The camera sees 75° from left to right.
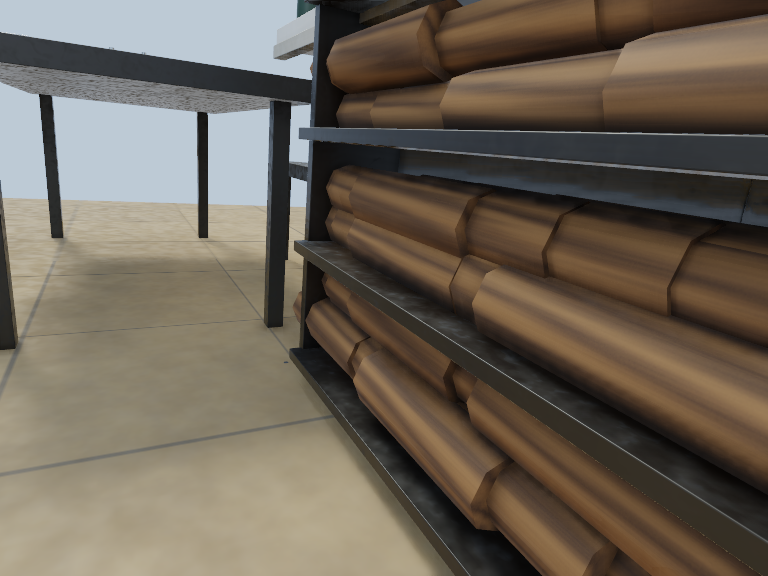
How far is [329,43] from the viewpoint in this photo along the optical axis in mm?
1064

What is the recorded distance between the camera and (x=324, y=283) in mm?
1195

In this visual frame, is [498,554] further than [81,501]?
No

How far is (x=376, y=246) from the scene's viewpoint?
0.89 meters

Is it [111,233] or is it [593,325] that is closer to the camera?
[593,325]

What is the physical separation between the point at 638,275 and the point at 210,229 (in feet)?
9.81

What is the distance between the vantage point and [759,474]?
35.8 centimetres

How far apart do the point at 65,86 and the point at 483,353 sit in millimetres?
1736

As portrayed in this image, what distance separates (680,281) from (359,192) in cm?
61.8

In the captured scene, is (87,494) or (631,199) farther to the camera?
(87,494)

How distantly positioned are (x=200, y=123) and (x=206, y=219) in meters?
0.51

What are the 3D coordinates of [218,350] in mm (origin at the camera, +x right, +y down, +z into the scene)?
(-458, 173, 1389)

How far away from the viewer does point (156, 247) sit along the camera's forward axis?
2.52 m

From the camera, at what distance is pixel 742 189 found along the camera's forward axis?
55.2cm

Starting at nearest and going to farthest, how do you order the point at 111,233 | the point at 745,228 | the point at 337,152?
the point at 745,228
the point at 337,152
the point at 111,233

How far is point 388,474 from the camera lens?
792 millimetres

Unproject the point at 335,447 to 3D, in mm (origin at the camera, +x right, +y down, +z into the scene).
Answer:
(-96, 316, 994)

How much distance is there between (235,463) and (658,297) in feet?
2.50

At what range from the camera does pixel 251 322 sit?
162.2 cm

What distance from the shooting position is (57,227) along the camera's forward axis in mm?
2512

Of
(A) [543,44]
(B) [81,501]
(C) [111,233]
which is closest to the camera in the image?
(A) [543,44]

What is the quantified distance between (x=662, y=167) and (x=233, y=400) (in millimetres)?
998

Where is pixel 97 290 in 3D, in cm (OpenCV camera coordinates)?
(-102.3, 0.9, 179.3)
